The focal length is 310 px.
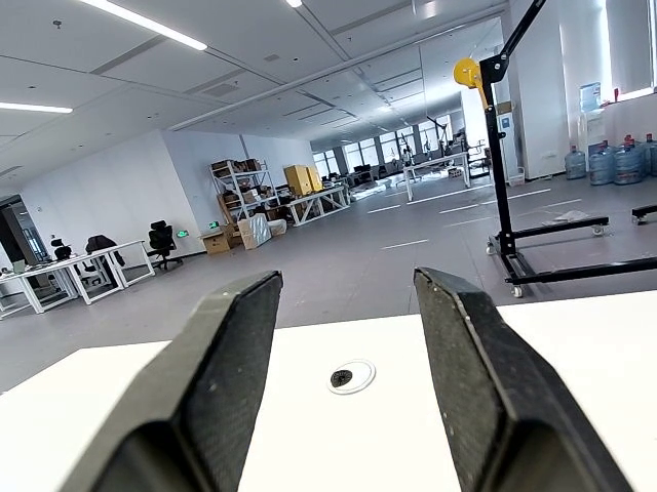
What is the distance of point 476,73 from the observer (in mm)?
1791

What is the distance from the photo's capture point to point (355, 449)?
0.882 feet

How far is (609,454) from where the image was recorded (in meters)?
0.051

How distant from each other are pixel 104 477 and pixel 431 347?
73 millimetres

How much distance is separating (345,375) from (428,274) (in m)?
0.307

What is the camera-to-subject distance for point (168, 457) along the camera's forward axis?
61 millimetres

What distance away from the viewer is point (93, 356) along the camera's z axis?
0.631m

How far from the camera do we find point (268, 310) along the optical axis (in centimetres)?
8.8

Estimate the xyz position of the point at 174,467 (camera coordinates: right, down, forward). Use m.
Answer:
(-0.033, 0.041, 0.062)

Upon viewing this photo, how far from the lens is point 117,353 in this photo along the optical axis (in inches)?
24.08

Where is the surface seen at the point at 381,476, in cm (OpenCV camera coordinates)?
(3.1, 16.6, 24.1)

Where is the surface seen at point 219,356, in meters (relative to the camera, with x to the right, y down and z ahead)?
(-0.024, 0.019, 0.062)

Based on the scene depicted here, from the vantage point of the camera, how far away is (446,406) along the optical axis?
7.5 centimetres

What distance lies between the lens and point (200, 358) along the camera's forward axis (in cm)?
6.0
